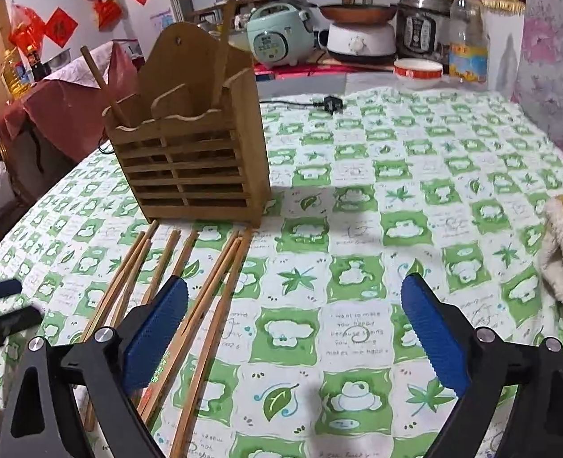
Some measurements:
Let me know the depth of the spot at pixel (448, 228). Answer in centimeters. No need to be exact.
21 centimeters.
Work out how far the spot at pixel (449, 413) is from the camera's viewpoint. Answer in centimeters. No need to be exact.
11 centimeters.
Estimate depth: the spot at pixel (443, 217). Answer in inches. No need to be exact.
9 inches.
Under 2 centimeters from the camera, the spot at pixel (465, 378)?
No.
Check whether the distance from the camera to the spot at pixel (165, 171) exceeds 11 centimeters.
Yes.
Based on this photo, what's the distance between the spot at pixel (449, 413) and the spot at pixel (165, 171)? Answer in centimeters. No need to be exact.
30 centimeters.
